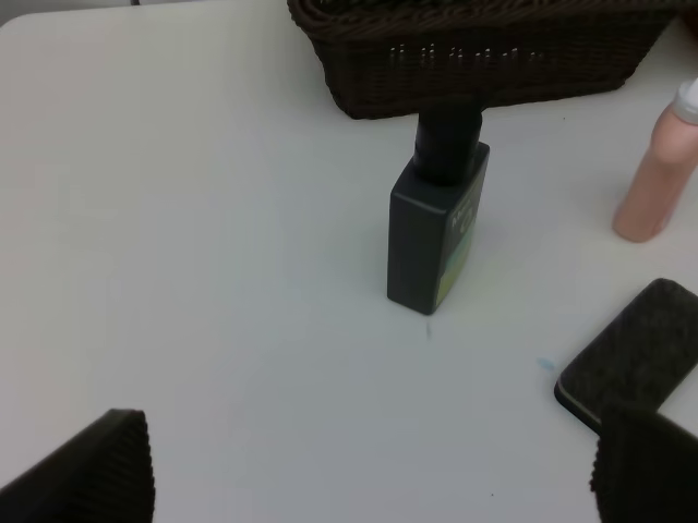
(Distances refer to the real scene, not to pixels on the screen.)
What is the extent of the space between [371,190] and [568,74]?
0.186m

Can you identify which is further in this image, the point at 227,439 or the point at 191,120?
the point at 191,120

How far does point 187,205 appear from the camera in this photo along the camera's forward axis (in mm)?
486

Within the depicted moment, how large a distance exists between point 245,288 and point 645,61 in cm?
39.9

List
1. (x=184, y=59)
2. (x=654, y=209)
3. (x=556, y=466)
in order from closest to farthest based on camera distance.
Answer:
(x=556, y=466) < (x=654, y=209) < (x=184, y=59)

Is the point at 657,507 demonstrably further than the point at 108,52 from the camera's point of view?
No

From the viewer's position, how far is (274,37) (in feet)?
1.972

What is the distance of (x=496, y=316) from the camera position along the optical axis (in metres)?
0.426

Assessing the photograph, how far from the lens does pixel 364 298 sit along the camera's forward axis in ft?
1.431

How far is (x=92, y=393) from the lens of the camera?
399mm

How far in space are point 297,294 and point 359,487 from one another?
13.2cm

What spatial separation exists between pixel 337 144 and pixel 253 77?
0.108 m

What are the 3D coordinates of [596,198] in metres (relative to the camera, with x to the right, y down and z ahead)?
(0.180, -0.044, 0.485)

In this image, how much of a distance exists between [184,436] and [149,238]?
152mm

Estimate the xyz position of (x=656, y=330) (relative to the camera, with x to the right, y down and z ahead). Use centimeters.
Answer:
(18.3, 4.3, 40.0)

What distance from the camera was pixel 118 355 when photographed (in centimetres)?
41.4

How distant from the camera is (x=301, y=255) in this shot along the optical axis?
0.458 metres

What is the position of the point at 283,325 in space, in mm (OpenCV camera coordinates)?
(-42, 42, 425)

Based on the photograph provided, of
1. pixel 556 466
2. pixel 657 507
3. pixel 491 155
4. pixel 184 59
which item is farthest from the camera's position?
pixel 184 59

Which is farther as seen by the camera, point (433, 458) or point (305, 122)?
point (305, 122)

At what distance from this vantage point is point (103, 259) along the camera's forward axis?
458 millimetres

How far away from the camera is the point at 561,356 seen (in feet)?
1.340

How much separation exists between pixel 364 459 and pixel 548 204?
0.232m
